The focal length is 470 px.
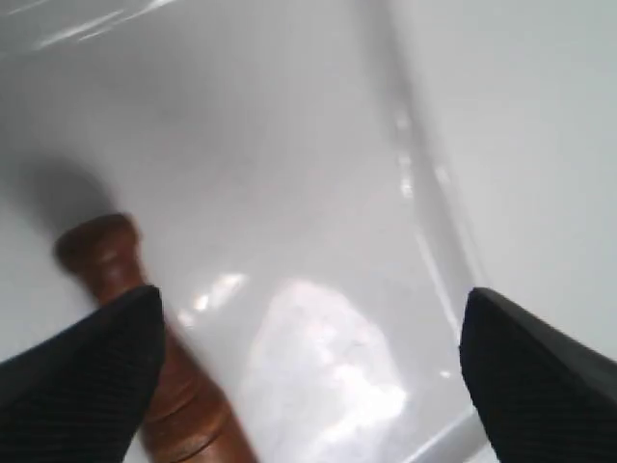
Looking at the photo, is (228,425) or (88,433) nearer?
(88,433)

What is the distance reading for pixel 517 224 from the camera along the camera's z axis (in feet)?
0.796

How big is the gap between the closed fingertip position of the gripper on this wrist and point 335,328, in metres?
0.092

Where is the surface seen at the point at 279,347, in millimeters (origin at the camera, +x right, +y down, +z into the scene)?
(-12, 57, 200)

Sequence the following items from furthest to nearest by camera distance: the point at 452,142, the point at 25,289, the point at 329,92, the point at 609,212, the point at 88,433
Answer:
1. the point at 609,212
2. the point at 452,142
3. the point at 329,92
4. the point at 25,289
5. the point at 88,433

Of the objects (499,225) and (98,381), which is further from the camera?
(499,225)

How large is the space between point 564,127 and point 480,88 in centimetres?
5.9

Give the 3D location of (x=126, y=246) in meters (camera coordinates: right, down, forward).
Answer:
(-0.059, 0.011, 0.155)

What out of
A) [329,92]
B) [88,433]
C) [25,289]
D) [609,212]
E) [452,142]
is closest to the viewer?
[88,433]

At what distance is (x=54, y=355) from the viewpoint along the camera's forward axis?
8.1 cm

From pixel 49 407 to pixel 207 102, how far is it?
0.122 metres

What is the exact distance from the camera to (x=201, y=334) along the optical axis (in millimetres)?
186

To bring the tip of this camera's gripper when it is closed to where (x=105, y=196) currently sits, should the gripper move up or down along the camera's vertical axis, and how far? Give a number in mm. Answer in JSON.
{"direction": "up", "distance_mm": 40}

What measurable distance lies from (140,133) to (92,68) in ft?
0.081

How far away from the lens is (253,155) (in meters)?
0.182

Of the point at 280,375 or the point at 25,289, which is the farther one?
the point at 280,375

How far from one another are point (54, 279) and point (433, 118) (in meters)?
0.160

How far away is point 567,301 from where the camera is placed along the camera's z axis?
26.7 cm

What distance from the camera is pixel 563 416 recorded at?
0.256ft

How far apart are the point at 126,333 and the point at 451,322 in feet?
0.581

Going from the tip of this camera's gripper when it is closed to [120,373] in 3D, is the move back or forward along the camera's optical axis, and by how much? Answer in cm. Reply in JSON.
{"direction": "back", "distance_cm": 2.3}

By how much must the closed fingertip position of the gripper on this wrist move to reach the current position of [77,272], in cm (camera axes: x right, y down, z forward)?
(-7.4, -1.5, 3.1)

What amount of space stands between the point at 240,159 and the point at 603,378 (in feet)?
0.443

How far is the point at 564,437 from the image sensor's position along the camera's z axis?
77mm

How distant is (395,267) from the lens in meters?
0.217

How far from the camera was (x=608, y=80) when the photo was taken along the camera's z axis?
25.0 centimetres

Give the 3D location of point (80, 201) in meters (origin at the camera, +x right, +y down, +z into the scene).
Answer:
(-0.076, -0.004, 0.161)
